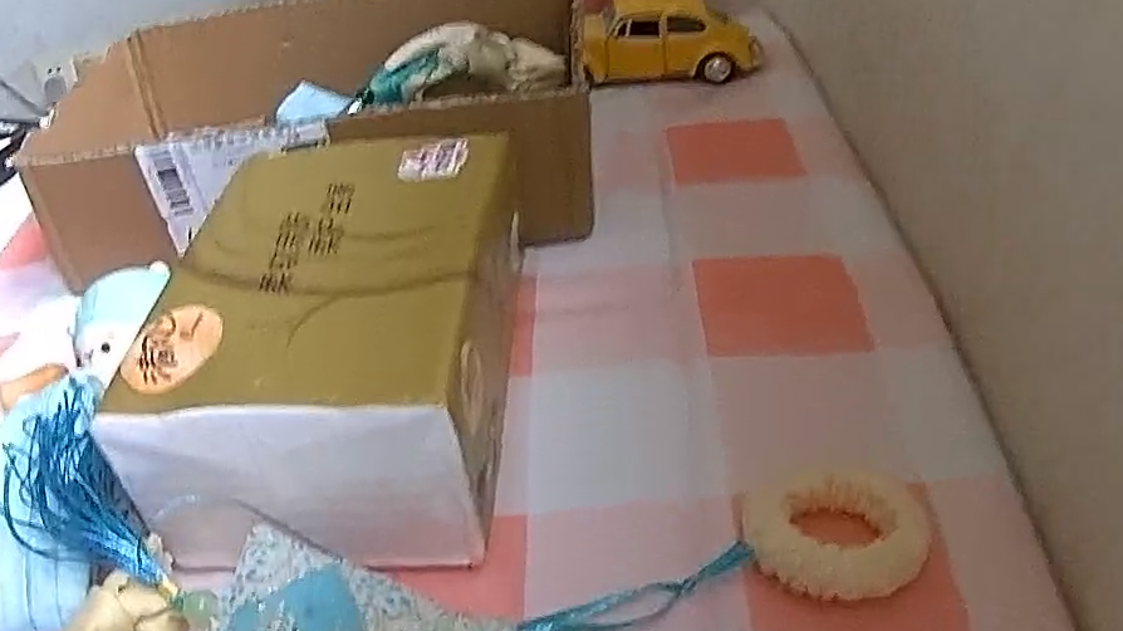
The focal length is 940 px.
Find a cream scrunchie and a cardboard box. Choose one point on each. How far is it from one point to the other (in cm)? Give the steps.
Cream scrunchie: at (818, 568), depth ≈ 22.3 cm
Cardboard box: at (168, 81), depth ≈ 40.8 cm
Gap in the image plane ≈ 34.7 cm
Depth gap = 40.8 - 22.3 = 18.5 cm
Straight-line distance = sqrt(gap in the image plane^2 + depth gap^2) = sqrt(34.7^2 + 18.5^2) = 39.3 cm
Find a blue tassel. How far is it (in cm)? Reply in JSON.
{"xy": [64, 507], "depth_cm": 22.3}
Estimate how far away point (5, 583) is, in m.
0.219
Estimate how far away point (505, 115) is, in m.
0.304
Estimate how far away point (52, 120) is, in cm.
32.4
